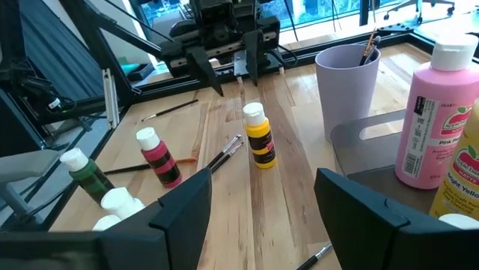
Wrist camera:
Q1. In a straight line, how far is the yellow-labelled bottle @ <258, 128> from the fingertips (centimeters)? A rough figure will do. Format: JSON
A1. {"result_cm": 21}

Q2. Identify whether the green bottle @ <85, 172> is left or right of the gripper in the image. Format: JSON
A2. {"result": "left"}

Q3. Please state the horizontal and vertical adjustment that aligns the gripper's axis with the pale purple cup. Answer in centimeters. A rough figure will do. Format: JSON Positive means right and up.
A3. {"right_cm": 11, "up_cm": 2}

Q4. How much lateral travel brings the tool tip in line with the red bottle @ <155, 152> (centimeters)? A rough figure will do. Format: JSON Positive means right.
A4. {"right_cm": -13}

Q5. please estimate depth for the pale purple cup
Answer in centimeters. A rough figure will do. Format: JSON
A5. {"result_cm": 28}

